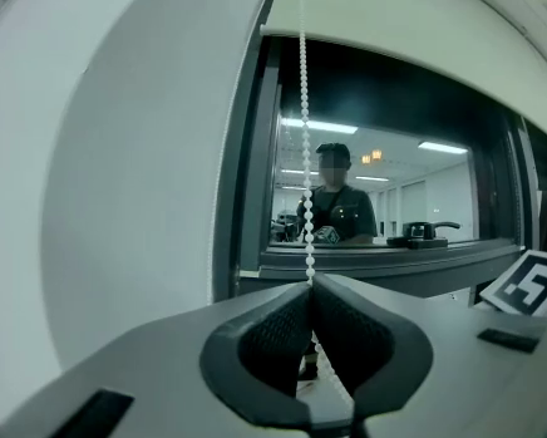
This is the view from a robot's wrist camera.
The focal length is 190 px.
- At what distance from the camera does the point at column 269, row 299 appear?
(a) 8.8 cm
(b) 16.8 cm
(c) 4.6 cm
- (a)
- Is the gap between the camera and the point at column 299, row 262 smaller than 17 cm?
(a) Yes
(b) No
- (b)
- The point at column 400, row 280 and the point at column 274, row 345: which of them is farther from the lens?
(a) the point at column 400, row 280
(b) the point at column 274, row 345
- (a)
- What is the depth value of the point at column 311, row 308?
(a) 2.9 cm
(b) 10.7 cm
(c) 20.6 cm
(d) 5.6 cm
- (b)
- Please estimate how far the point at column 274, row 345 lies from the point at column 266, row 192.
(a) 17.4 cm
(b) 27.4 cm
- (b)
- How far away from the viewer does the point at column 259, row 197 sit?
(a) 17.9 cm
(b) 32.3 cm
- (b)
